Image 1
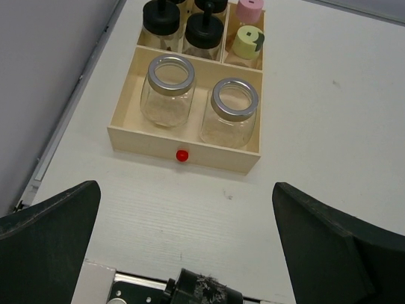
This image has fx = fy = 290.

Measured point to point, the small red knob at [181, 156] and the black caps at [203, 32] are 20.2 centimeters apart.
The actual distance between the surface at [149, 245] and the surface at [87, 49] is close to 39.4 centimeters.
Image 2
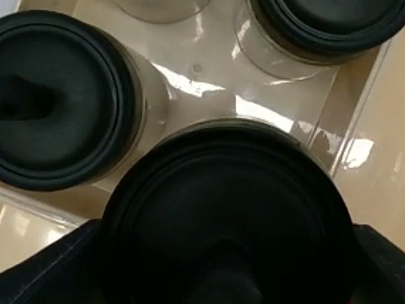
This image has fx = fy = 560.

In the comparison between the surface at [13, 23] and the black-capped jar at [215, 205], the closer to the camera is the black-capped jar at [215, 205].
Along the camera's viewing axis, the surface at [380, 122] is 30.2 centimeters out.
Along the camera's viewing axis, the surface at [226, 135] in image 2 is 13.1 centimeters out.
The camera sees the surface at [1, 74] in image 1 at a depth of 35.5 centimeters.
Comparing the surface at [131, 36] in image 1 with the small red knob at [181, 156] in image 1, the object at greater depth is the surface at [131, 36] in image 1.
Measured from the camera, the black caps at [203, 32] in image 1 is 46.5 centimeters away.
